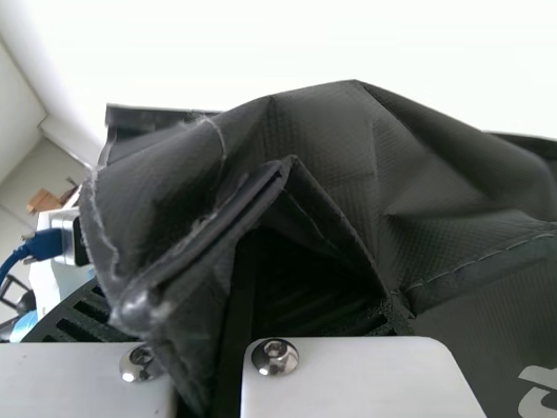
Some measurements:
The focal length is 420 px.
nearer item, the spot at pixel (x=440, y=0) vs the spot at pixel (x=41, y=158): the spot at pixel (x=440, y=0)
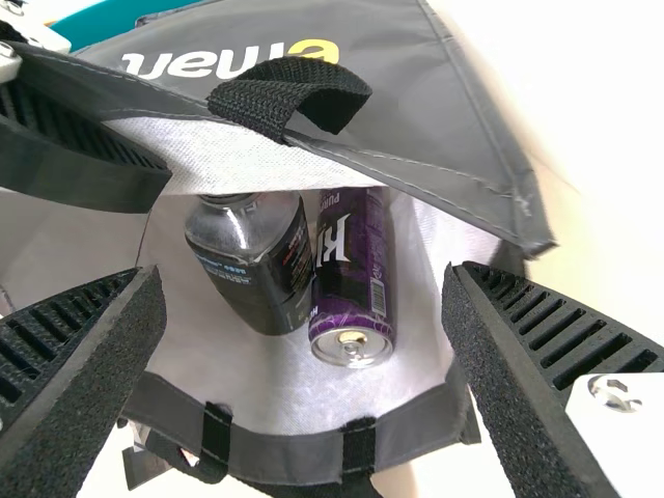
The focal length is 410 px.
nearer item, the black-labelled bottle @ (x=254, y=260) vs the spot at pixel (x=510, y=314): the spot at pixel (x=510, y=314)
